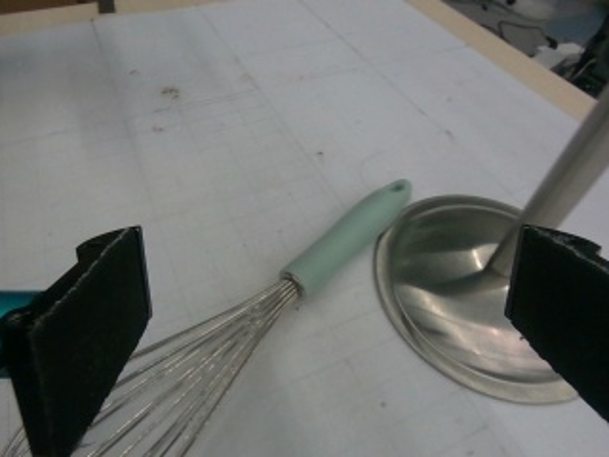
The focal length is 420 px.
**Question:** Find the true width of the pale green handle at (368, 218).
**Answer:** 0.8 in, roughly.

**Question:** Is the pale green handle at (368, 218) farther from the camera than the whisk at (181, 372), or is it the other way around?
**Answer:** The pale green handle, it's more distant.

